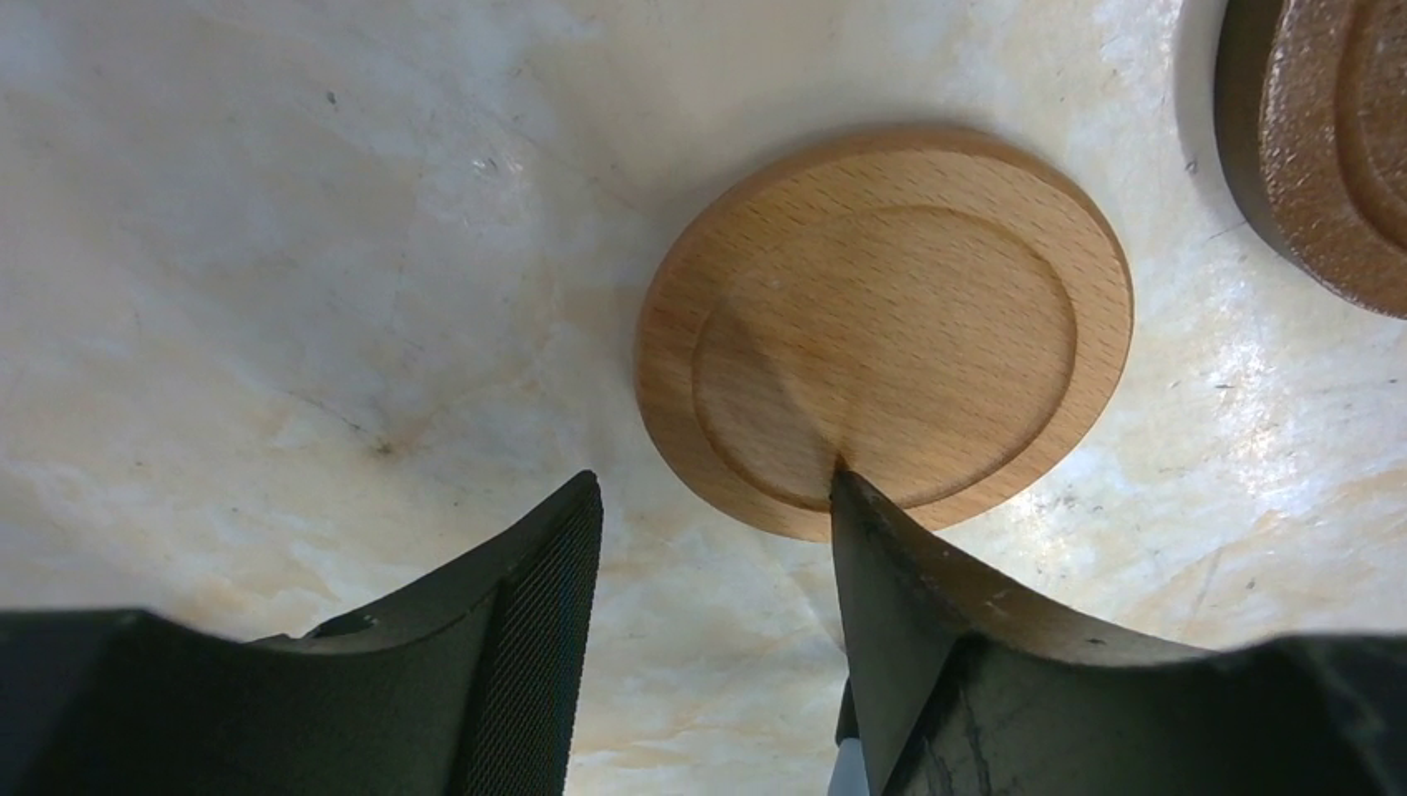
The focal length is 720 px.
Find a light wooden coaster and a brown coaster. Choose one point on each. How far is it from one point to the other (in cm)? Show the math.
Light wooden coaster: pixel (886, 319), depth ≈ 12.8 cm
Brown coaster: pixel (1311, 53), depth ≈ 9.6 cm
Gap in the image plane ≈ 6.0 cm
Depth gap = 12.8 - 9.6 = 3.2 cm
Straight-line distance = √(gap in the image plane² + depth gap²) = √(6.0² + 3.2²) = 6.8 cm
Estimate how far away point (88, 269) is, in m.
0.125
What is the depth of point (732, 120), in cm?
11.0
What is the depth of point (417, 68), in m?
0.105
